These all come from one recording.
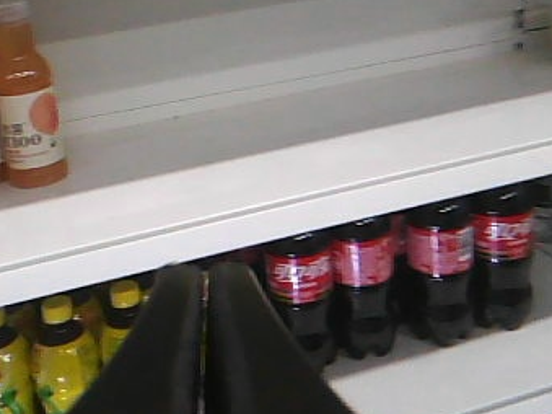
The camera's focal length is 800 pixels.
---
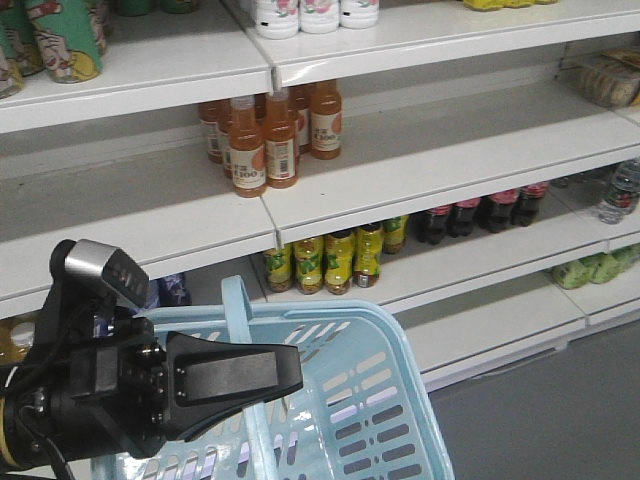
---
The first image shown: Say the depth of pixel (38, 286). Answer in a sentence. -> From where the picture was taken, pixel (38, 286) is about 67.9 cm away.
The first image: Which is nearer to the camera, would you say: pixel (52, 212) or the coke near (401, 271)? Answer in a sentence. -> Of the two, pixel (52, 212) and the coke near (401, 271), the one nearest the camera is pixel (52, 212).
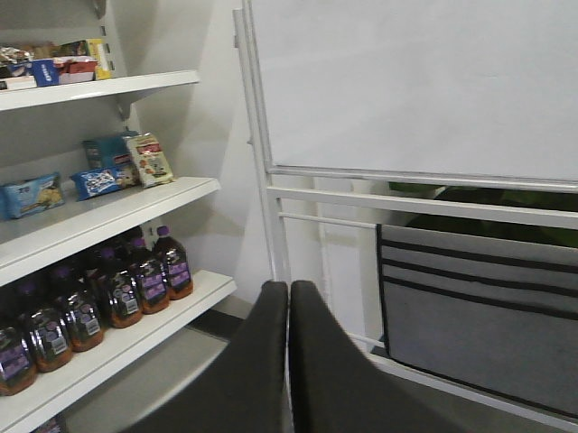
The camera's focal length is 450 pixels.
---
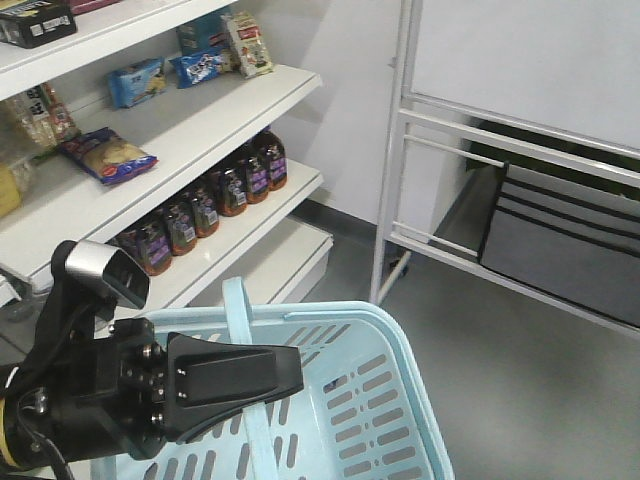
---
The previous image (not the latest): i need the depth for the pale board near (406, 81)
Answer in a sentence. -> The image puts the pale board near (406, 81) at a depth of 69.9 cm.
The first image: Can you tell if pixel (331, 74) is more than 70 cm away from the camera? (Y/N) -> Y.
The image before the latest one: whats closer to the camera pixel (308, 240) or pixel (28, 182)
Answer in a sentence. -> Between pixel (308, 240) and pixel (28, 182), the one that comes first in depth is pixel (28, 182).
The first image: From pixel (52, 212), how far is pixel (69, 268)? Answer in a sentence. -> The actual distance between pixel (52, 212) and pixel (69, 268) is close to 10.2 cm.
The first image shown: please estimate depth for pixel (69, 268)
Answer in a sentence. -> The distance from the camera to pixel (69, 268) comes out to 68.5 cm.
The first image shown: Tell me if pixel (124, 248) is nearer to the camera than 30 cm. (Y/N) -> N.
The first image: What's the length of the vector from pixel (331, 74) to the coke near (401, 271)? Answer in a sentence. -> A string stretched from pixel (331, 74) to the coke near (401, 271) would measure 27.6 cm.
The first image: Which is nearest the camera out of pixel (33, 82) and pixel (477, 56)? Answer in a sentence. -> Pixel (33, 82) and pixel (477, 56) differ in depth, and the closer of them is pixel (33, 82).
